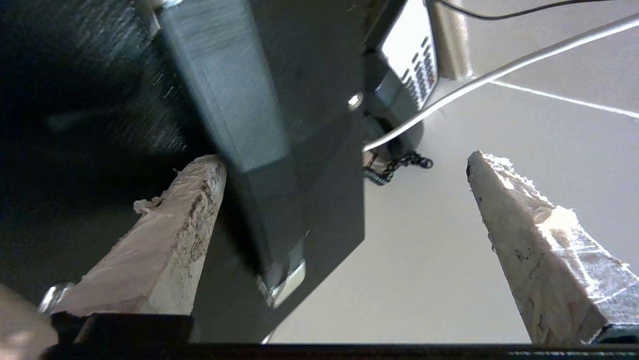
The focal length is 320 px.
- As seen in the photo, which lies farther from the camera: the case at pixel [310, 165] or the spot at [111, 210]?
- the case at pixel [310, 165]
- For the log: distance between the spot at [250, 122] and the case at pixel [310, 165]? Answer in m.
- 0.05 meters
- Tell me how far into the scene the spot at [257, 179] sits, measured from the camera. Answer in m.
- 0.13 meters
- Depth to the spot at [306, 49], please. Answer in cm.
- 13 centimeters
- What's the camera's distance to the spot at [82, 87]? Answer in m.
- 0.09 meters
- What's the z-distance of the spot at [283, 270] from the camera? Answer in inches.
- 7 inches
